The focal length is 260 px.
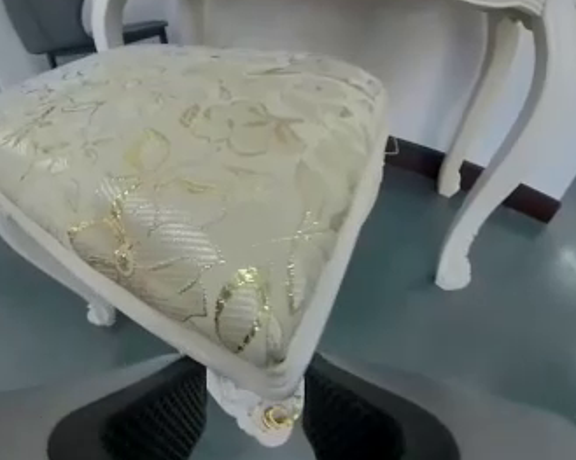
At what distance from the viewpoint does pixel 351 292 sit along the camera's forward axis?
1.902 ft

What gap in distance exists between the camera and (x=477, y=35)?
1.823ft

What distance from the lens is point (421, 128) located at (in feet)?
2.61

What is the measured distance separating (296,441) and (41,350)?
50.9cm

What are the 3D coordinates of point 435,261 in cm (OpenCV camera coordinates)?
(37.5, 8.2, 64.1)

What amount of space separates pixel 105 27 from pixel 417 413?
2.735 feet

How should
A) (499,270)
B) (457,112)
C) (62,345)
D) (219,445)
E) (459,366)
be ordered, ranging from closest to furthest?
(219,445), (62,345), (459,366), (499,270), (457,112)

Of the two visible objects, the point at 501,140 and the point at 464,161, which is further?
the point at 464,161

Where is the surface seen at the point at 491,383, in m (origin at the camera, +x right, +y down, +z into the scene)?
(0.422, 0.318, 0.443)

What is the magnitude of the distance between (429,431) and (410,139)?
0.94m

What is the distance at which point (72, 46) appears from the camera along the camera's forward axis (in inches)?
21.85

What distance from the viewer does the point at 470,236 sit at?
49.2cm

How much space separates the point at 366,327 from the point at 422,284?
186mm

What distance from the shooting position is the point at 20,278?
1.554 feet

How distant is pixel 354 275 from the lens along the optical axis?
1.999 feet

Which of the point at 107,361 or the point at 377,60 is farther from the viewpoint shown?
the point at 377,60

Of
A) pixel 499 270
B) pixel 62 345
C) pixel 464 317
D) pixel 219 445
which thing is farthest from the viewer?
pixel 499 270

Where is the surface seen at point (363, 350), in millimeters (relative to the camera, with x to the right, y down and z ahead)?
(149, 237, 497)

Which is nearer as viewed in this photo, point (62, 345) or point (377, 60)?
point (62, 345)

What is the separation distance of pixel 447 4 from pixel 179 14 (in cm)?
83.6

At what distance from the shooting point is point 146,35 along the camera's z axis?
2.361ft

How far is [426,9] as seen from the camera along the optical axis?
564 mm

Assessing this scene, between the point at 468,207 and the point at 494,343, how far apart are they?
0.32 metres
